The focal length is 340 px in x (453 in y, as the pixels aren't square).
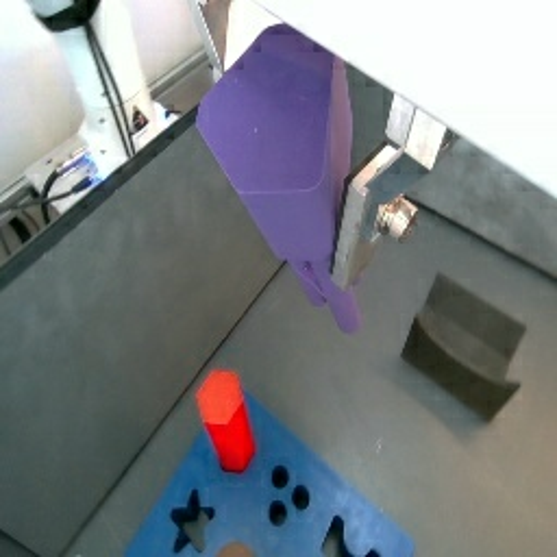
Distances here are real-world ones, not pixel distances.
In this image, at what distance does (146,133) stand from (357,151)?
1.269ft

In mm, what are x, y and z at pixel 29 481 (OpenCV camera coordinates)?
(-262, 163, 364)

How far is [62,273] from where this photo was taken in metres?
0.388

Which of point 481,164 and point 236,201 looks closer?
point 236,201

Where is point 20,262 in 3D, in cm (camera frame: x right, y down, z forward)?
(-28.6, -1.6, 38.4)

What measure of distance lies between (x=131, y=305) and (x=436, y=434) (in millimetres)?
398

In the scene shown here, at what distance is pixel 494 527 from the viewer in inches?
14.53

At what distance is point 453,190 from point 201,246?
0.424 metres

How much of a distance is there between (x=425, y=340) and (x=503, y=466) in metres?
0.138

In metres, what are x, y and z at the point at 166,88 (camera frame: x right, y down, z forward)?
(-0.265, -0.364, 0.853)

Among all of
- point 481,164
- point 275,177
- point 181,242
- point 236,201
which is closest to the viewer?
point 275,177

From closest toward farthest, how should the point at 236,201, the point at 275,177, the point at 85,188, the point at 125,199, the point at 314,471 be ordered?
the point at 275,177 < the point at 314,471 < the point at 125,199 < the point at 236,201 < the point at 85,188

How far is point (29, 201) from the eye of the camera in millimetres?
636

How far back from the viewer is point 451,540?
1.200ft

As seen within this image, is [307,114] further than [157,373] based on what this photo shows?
No

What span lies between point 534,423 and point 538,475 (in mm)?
49

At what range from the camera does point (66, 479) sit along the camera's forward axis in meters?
0.383

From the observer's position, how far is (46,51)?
0.685m

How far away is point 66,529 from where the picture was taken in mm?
382

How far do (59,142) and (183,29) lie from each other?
397 millimetres

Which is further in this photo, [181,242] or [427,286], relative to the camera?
[427,286]

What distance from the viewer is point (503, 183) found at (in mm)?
537

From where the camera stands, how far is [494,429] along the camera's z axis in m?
0.417
